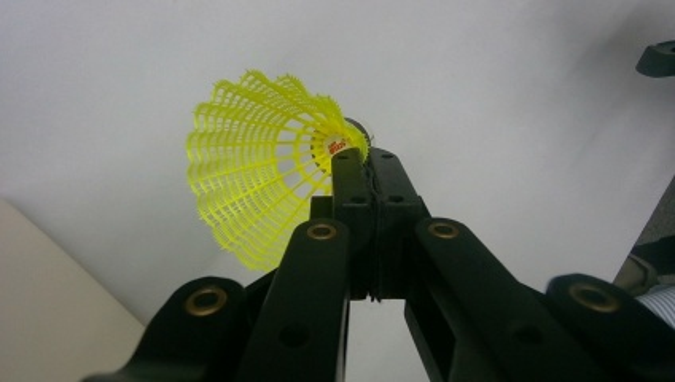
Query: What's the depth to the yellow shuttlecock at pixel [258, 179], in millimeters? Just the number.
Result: 166
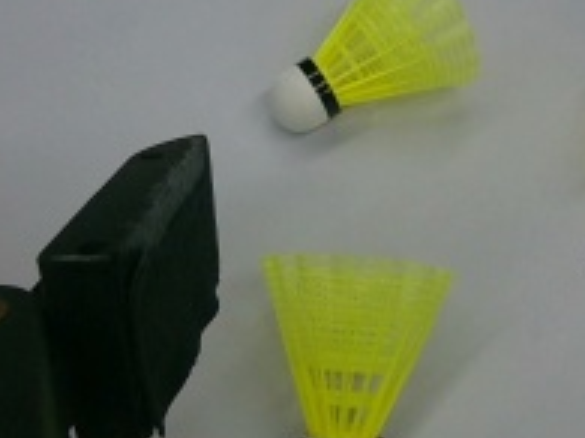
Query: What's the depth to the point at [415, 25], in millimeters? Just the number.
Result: 246
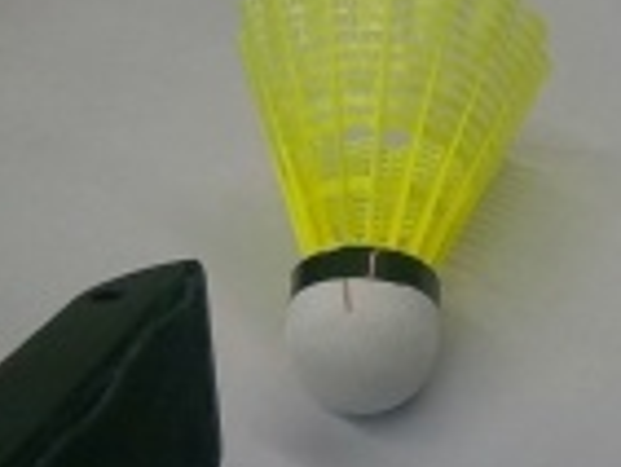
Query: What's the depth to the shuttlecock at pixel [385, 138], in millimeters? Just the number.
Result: 173
